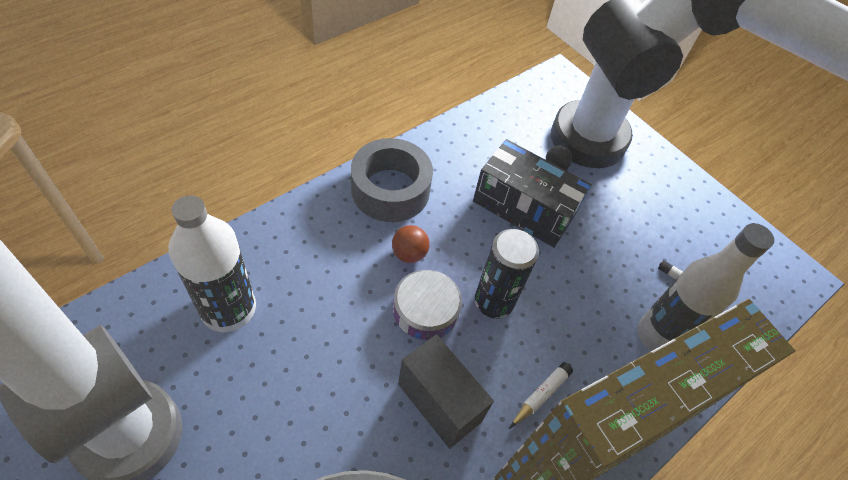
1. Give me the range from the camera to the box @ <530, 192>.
about 31.2 in
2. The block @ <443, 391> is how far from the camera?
about 24.7 in
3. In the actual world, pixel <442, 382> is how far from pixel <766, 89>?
about 76.3 in
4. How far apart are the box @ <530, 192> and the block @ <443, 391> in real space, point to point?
about 11.9 in
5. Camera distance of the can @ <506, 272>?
about 26.3 in
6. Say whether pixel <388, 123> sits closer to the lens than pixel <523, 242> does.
no
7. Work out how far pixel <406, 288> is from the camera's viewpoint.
about 29.1 in
